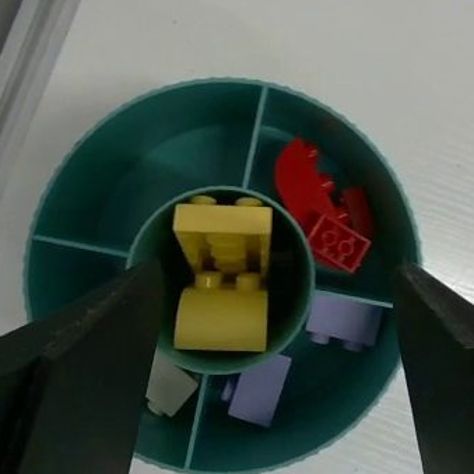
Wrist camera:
Relative to the hand, does the yellow lego at (221, 318) fall on the left or right?
1: left
2: right
-> 1
Give the horizontal offset in the image from the fingertips to the red lego brick at (340, 248).
1: right: 2.4 cm
2: left: 2.4 cm
-> 1
how far ahead of the gripper tips is the yellow lego at (221, 318) along its axis
Give it in cm.
-> 0.9 cm
What's the approach distance from the fingertips to the red lego brick at (340, 248)?
1: 5.6 cm
2: 2.8 cm
3: 11.1 cm
-> 1
